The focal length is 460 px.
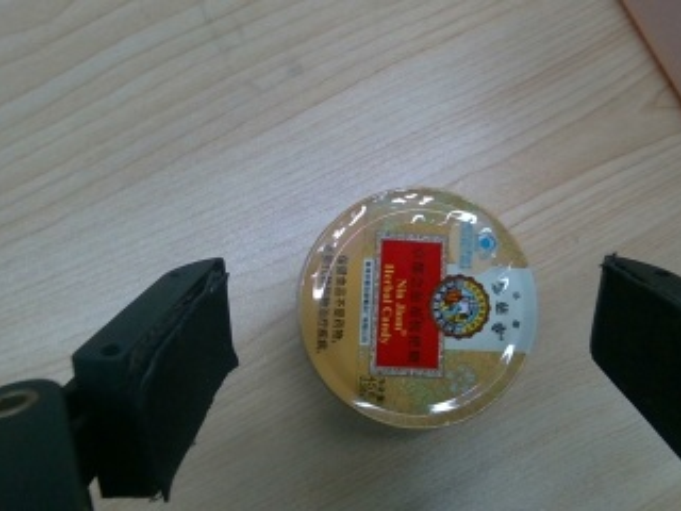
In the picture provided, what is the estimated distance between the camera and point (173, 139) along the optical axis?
0.518 ft

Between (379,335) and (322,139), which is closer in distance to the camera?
(379,335)

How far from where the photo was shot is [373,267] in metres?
0.131

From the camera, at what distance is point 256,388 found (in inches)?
5.83

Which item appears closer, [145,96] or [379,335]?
[379,335]

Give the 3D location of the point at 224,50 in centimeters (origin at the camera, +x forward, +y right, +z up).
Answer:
(16.2, -4.0, 7.2)

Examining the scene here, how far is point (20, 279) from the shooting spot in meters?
0.151

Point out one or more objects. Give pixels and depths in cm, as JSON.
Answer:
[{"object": "round candy tin", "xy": [420, 307], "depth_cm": 13.0}]

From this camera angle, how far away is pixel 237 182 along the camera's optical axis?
0.514 feet

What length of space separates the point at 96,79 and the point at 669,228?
207 mm

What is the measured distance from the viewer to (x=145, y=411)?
64 mm

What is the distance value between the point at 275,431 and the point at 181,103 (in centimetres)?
11.3

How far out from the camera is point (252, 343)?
15.0cm

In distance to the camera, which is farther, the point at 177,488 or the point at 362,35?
the point at 362,35

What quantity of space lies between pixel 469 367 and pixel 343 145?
0.084 m

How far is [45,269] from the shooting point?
0.151 metres

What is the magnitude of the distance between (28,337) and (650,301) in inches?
6.62

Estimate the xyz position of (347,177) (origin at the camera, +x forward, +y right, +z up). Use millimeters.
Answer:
(158, 3, 27)
